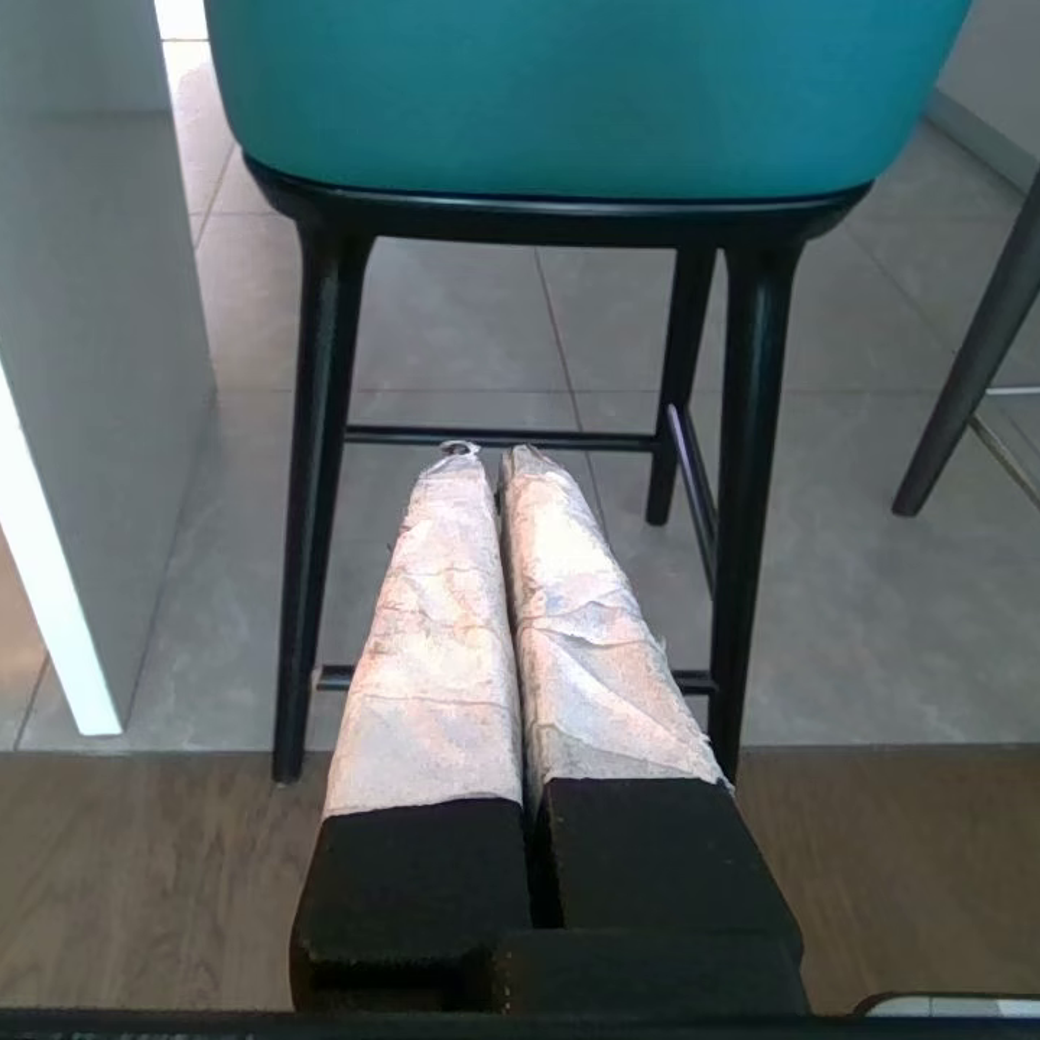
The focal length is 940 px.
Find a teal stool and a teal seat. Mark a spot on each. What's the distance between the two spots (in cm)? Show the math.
Teal stool: at (660, 124), depth ≈ 44.6 cm
Teal seat: at (584, 98), depth ≈ 43.6 cm
Difference across the image ≈ 3.9 cm
Depth difference = 44.6 − 43.6 = 1.0 cm
Straight-line distance = √(difference across the image² + depth difference²) = √(3.9² + 1.0²) = 4.0 cm
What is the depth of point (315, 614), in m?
0.76
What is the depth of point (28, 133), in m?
0.64
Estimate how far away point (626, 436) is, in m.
1.03
